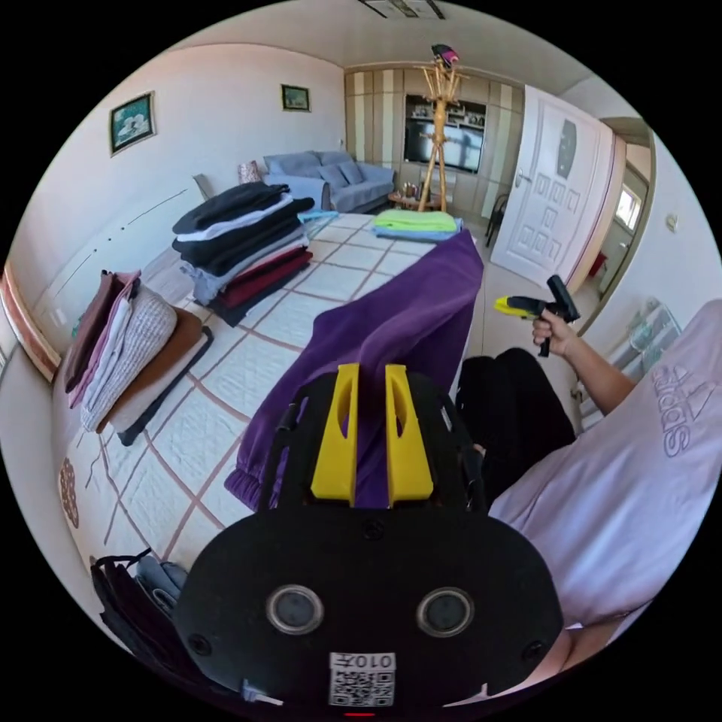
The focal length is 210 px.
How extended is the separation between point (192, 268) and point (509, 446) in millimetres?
1070

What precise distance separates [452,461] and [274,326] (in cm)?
60.8

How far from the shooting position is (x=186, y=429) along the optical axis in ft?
1.275

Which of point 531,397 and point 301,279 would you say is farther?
point 301,279

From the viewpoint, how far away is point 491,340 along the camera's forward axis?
5.105ft

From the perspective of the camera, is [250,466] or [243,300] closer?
[250,466]

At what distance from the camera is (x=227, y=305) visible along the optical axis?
573 mm

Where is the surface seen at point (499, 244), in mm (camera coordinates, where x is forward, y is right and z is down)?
(2105, 1778, -1604)

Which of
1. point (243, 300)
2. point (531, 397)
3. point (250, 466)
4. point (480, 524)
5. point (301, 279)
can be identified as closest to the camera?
point (480, 524)

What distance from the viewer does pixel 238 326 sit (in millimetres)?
588

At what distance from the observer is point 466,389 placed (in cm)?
53.6

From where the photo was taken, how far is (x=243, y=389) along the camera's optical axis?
45.5cm

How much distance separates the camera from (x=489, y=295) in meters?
1.927

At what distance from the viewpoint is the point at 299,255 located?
0.692 m

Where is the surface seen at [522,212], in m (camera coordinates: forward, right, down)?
(1.615, 1.872, -1.819)

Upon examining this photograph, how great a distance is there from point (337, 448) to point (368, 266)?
81.0cm

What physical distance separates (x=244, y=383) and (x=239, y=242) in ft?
1.257

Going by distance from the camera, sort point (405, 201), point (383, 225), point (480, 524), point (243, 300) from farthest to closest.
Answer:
1. point (405, 201)
2. point (383, 225)
3. point (243, 300)
4. point (480, 524)

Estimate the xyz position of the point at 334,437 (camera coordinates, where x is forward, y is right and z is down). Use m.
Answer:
(0.078, -0.011, 0.027)

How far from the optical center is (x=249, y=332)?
568 mm

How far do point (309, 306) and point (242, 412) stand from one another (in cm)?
37.1

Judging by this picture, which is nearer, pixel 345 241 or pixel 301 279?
pixel 301 279

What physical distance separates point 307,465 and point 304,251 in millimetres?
827
